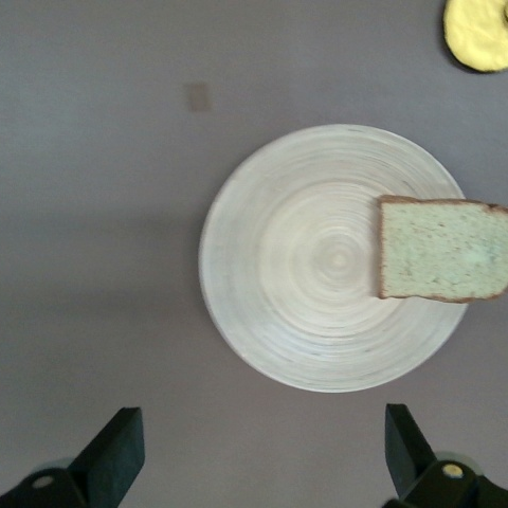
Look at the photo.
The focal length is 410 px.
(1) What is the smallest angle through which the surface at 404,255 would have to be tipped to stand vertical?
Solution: About 71 deg
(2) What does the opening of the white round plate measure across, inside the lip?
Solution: About 0.280 m
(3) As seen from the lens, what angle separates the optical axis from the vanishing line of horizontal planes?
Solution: About 76 deg
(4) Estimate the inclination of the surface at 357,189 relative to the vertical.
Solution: About 74 deg
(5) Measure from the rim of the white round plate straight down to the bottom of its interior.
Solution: About 0.031 m
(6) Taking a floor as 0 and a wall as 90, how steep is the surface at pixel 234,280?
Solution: About 21 deg
